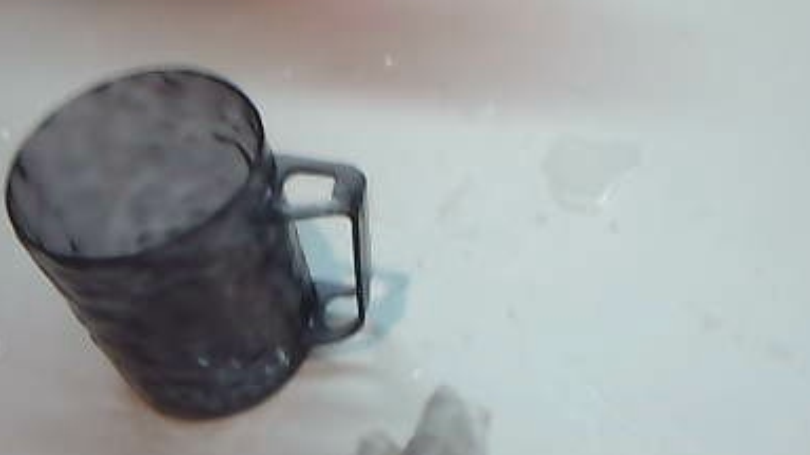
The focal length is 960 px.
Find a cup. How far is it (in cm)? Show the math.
Location: (146, 201)
Opposite edges: (99, 85), (302, 357)
Span in pixels = √((302 - 99)² + (357 - 85)²) = 339 px
Real span ≈ 11.7 cm
Distance from the camera = focal length · real span / span in pixels = 960 · 11.7 / 339 = 33.1 cm
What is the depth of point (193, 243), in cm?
27.2
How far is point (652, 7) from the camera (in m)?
0.468
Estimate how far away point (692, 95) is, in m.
0.425
